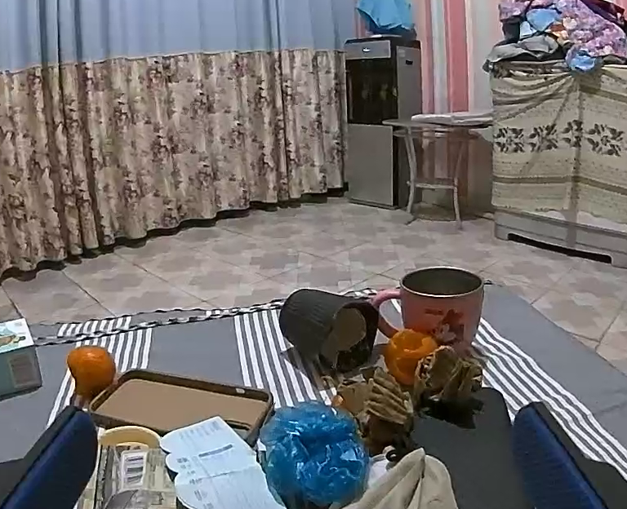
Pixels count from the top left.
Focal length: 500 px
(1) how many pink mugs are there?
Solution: just one
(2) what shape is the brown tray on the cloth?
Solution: rectangular with rounded corners
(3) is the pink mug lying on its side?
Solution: No, the pink mug is standing upright.
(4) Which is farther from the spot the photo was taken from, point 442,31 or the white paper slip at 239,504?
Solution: point 442,31
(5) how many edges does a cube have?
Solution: 12 edges
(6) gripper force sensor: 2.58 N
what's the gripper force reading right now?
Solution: The gripper force sensor reads 2.58 N.
